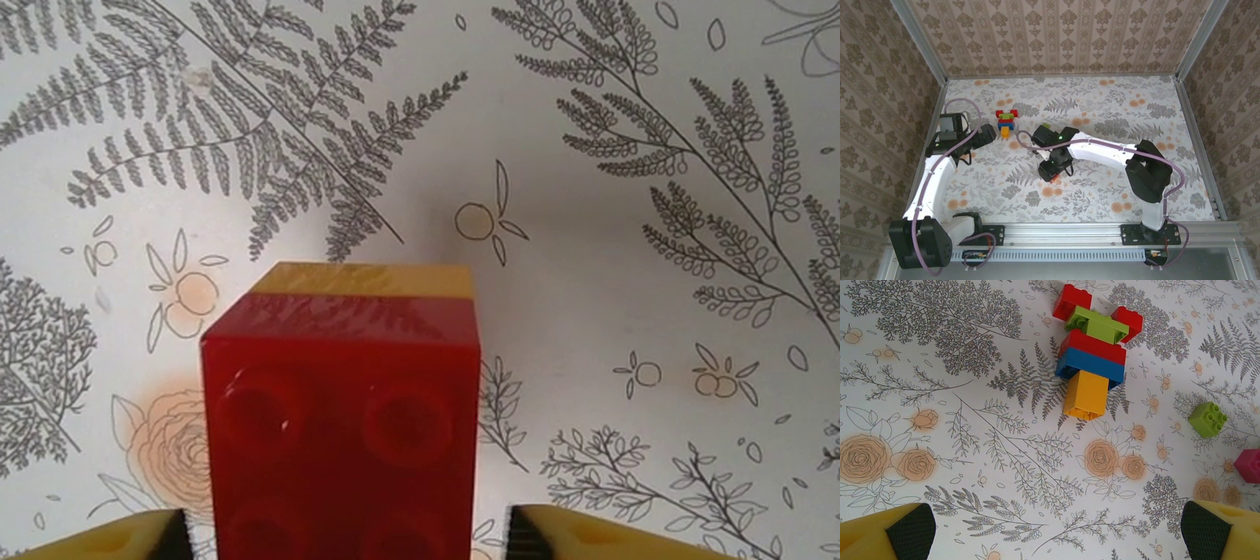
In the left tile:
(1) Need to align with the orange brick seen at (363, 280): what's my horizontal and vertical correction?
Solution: 0.3 cm to the right, 2.7 cm up
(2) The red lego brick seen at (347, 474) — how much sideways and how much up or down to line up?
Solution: 0.1 cm to the left, 1.4 cm up
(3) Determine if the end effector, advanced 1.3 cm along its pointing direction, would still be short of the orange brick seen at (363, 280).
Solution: Yes
